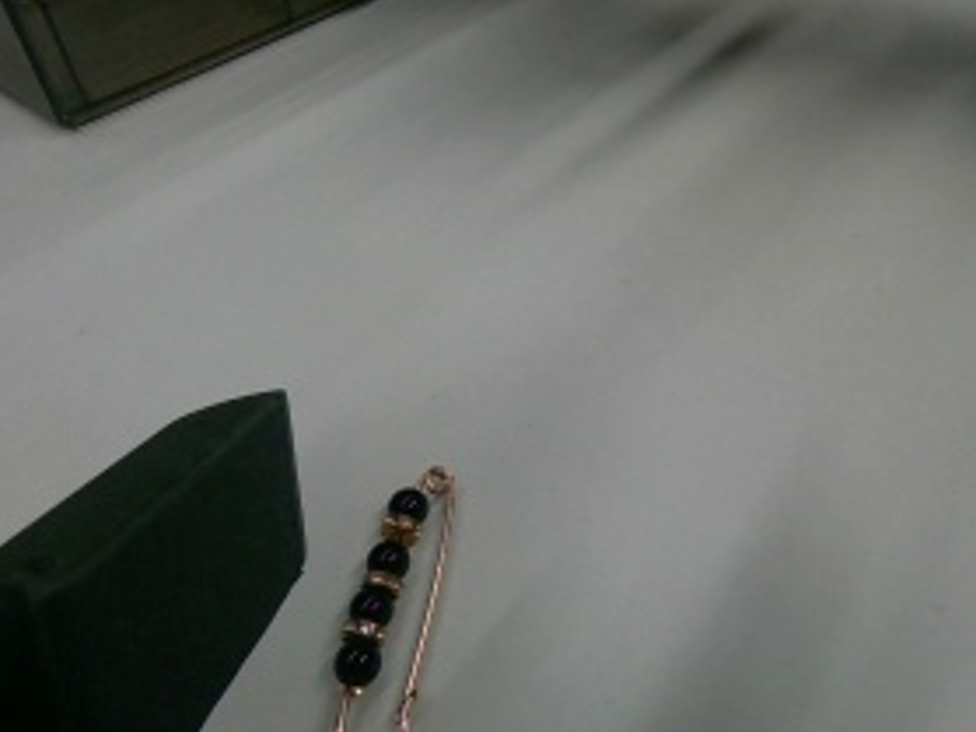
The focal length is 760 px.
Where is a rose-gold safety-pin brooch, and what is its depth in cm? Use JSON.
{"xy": [358, 660], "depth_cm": 12.6}
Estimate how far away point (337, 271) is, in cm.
18.8
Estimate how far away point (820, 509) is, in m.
0.162
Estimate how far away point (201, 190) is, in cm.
20.1
